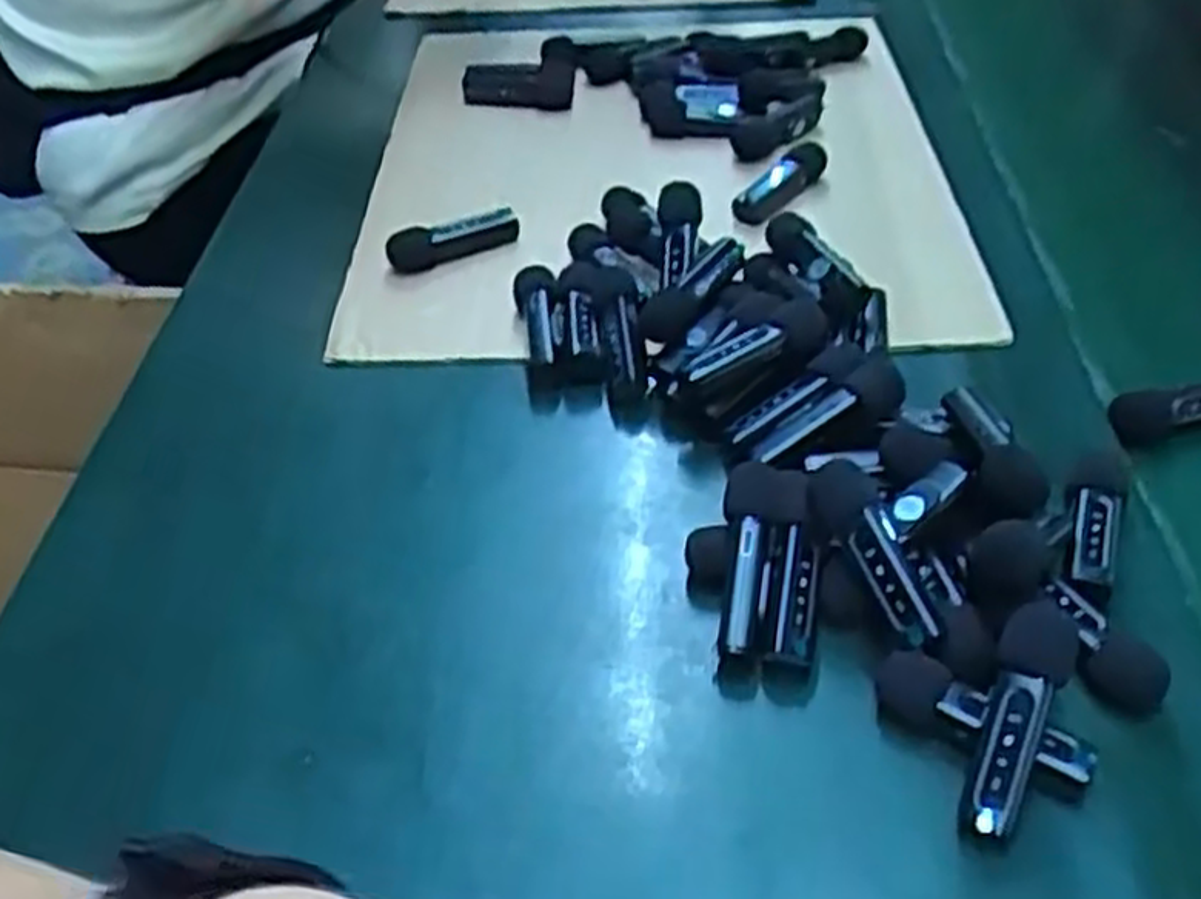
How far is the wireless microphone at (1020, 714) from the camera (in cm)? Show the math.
Edge pixels: (1051, 602), (993, 840)
Real size parallel to the image plane ≈ 6.9 cm
Apparent size = √((1051 − 993)² + (840 − 602)²) = 245 px
Focal length ≈ 1130 px
Distance = focal length × real size / apparent size = 1130 × 6.9 / 245 = 31.8 cm
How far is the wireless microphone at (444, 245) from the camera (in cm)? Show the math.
Edge pixels: (387, 258), (519, 220)
Real size parallel to the image plane ≈ 6.5 cm
Apparent size = √((519 − 387)² + (258 − 220)²) = 137 px
Distance = focal length × real size / apparent size = 1130 × 6.5 / 137 = 53.6 cm
